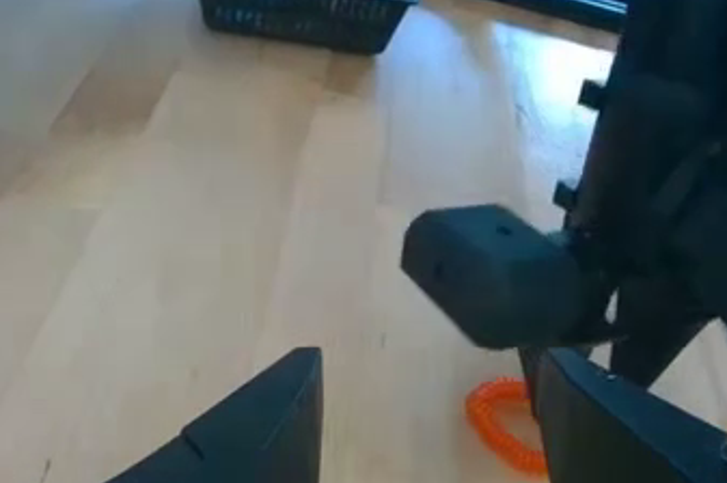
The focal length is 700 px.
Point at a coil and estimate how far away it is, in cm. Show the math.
Pixel: (501, 428)
Edge pixels: (491, 382), (515, 469)
Size in pixels = √((515 - 491)² + (469 - 382)²) = 90 px
Real size ≈ 4.2 cm
Depth = focal length · real size / size in pixels = 700 · 4.2 / 90 = 32.7 cm
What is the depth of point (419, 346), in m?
0.34
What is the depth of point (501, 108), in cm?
50.8
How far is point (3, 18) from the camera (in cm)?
44.6
